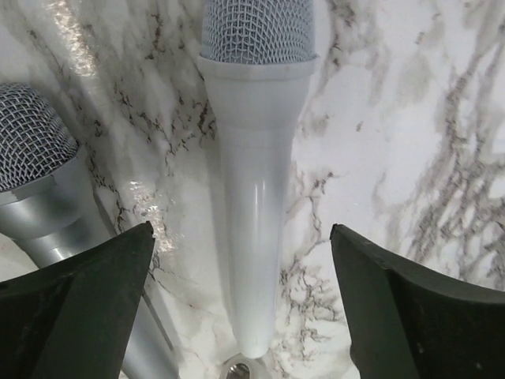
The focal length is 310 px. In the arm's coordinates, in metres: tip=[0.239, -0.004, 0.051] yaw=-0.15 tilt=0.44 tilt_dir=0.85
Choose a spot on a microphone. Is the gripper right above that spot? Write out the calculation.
Microphone: at (50, 215)
Where the gripper would land: (235, 214)
Offset right in the picture ≈ -0.077 m
Offset up in the picture ≈ 0.023 m
Picture right, in the arm's axes = (cos(yaw), sin(yaw)) = (cos(-0.15), sin(-0.15)) = (0.989, -0.149)
Picture up, in the arm's axes = (-sin(yaw), cos(yaw)) = (0.149, 0.989)
Move = offset right × picture right + offset up × picture up = -0.077 × (0.989, -0.149) + 0.023 × (0.149, 0.989) = (-0.073, 0.034) m
New position = tip + move = (0.239, -0.004) + (-0.073, 0.034) = (0.166, 0.030) m
Length of the move = √((-0.073)² + 0.034²) = 0.081 m
Lined up (within 0.02 m)? 0.081 ≥ 0.02, so no
